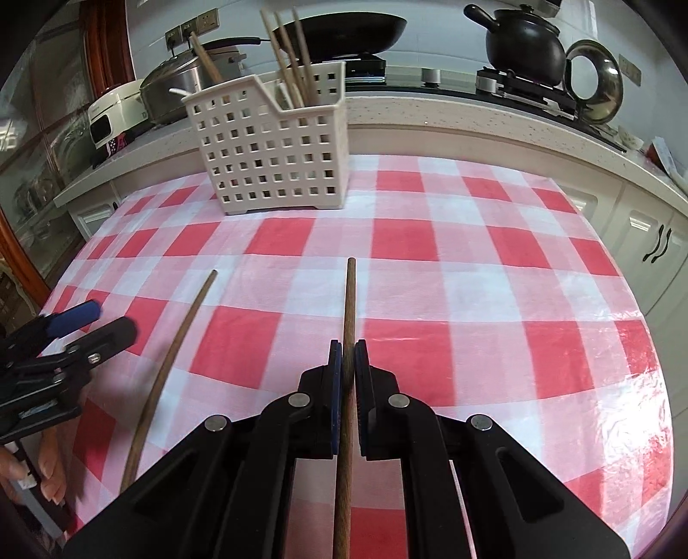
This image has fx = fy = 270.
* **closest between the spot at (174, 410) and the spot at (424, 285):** spot at (174, 410)
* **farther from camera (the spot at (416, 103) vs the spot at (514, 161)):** spot at (514, 161)
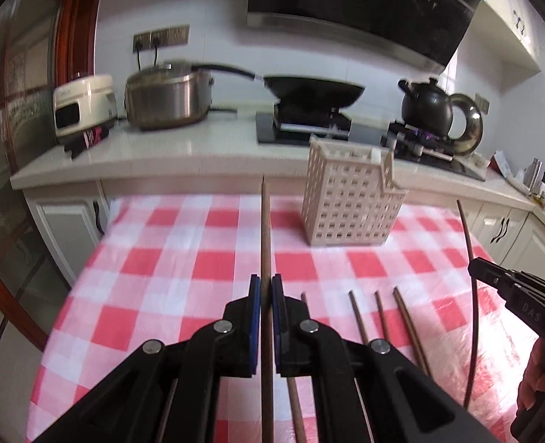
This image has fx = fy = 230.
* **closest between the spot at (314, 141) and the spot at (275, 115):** spot at (314, 141)
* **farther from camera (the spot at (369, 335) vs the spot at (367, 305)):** spot at (367, 305)
